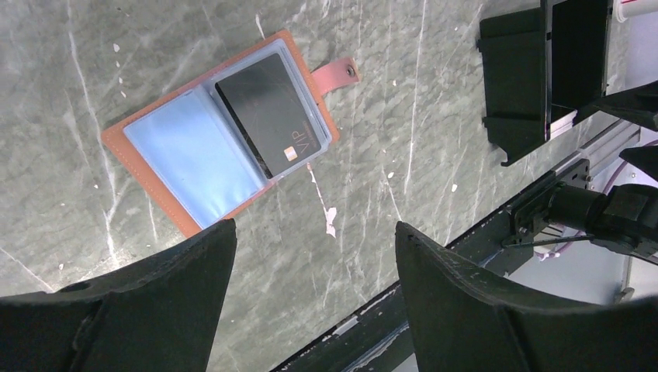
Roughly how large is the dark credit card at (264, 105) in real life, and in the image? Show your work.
Actual span ≈ 8.3 cm
Edges: (246, 68), (293, 164)
Apparent span = sqrt((293 - 246)^2 + (164 - 68)^2) = 107 px
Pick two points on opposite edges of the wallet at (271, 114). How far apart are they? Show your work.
Actual span ≈ 18.6 cm
Edges: (143, 187), (356, 66)
Apparent span = sqrt((356 - 143)^2 + (187 - 66)^2) = 245 px
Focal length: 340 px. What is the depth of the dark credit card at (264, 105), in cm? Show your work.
Distance = focal length * actual span / apparent span = 340 * 8.3 / 107 = 26.4 cm
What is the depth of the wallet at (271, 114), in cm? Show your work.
Distance = focal length * actual span / apparent span = 340 * 18.6 / 245 = 25.8 cm
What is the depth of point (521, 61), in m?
0.343
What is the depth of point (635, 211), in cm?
41.4
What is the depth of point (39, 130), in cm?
21.0
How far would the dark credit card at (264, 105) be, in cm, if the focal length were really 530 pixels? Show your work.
Distance = focal length * actual span / apparent span = 530 * 8.3 / 107 = 41.1 cm
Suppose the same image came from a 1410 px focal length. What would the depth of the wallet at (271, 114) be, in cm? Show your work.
Distance = focal length * actual span / apparent span = 1410 * 18.6 / 245 = 107.0 cm
